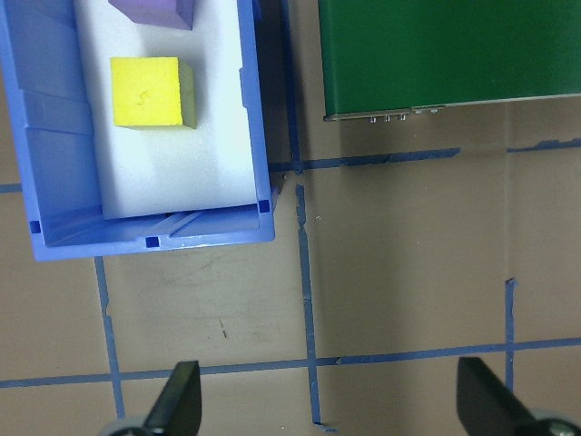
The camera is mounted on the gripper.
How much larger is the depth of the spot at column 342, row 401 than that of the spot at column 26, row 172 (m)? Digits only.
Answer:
0.175
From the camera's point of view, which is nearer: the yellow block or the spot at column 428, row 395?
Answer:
yellow block
